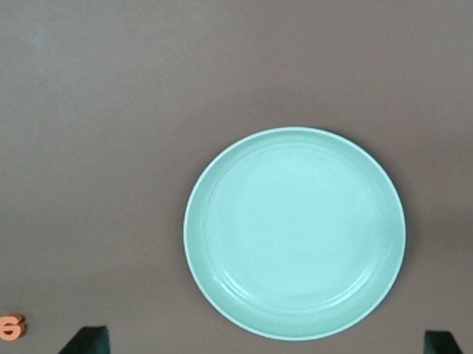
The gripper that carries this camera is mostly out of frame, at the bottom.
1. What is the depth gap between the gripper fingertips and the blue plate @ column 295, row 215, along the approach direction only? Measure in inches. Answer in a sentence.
Along the tool axis, the blue plate @ column 295, row 215 sits beyond the tool tip by 13.0 inches.
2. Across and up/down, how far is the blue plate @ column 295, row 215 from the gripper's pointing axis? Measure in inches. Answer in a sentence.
To center the blue plate @ column 295, row 215 on the tool axis, the gripper moves 0.1 inches right and 1.6 inches down.
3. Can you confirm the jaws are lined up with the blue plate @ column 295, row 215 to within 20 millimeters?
no
